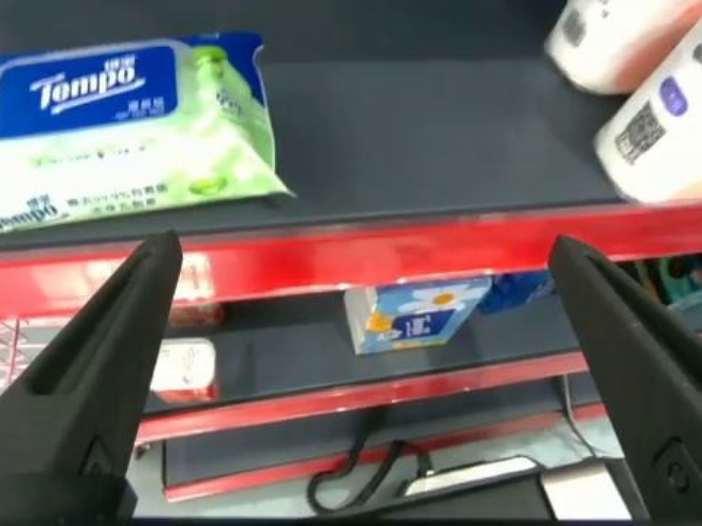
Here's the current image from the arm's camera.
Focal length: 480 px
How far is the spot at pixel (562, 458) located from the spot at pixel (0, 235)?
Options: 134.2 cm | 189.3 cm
134.2 cm
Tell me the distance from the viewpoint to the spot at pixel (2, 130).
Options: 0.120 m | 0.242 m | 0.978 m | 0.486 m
0.242 m
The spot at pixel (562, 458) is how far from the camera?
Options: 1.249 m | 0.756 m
1.249 m
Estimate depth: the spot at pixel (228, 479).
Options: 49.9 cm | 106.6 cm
106.6 cm
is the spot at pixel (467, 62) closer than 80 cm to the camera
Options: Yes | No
Yes
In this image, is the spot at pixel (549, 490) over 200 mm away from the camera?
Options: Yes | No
Yes
